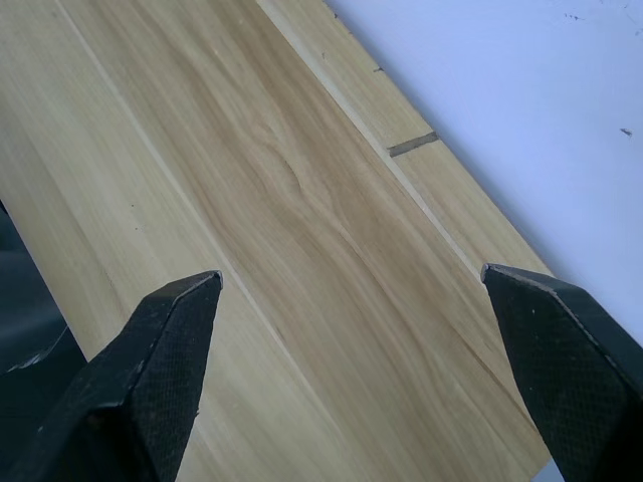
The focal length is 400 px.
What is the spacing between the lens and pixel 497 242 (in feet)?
0.96

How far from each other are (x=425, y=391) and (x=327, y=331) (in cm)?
7.3

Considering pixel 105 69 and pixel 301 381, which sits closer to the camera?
pixel 301 381

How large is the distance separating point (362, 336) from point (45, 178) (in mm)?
242

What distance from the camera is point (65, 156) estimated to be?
0.903ft

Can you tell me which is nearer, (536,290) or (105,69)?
(536,290)

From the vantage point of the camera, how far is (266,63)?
314 millimetres

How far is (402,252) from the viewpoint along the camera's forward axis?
0.934 ft

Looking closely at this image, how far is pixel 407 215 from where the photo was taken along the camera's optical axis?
29.5 centimetres

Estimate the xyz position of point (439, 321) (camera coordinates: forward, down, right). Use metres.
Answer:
(0.268, 0.057, 0.080)

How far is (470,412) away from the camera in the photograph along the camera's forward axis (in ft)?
0.82

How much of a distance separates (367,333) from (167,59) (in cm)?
25.8

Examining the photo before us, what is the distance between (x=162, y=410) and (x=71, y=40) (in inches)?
13.79

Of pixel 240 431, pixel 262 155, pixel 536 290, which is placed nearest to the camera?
pixel 536 290

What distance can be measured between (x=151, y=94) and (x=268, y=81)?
0.296 ft

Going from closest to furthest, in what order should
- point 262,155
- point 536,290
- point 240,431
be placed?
point 536,290 < point 240,431 < point 262,155

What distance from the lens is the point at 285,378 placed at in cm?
24.1

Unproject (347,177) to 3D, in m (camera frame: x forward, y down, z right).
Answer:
(0.299, -0.046, 0.019)

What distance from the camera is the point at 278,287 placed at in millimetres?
258

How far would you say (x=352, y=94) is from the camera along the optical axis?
32.2 cm

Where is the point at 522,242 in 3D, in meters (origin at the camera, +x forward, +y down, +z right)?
(0.298, 0.003, 0.153)

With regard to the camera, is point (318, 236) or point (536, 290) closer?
point (536, 290)

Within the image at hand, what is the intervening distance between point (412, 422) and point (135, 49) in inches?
13.40
